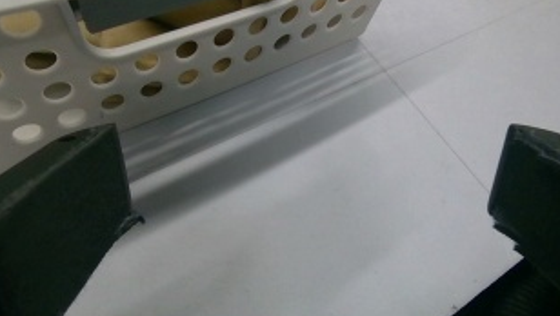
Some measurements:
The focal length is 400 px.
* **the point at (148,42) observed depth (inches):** 5.0
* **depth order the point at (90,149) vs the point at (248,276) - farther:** point at (248,276)
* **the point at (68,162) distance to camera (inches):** 2.9
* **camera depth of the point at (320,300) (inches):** 5.6
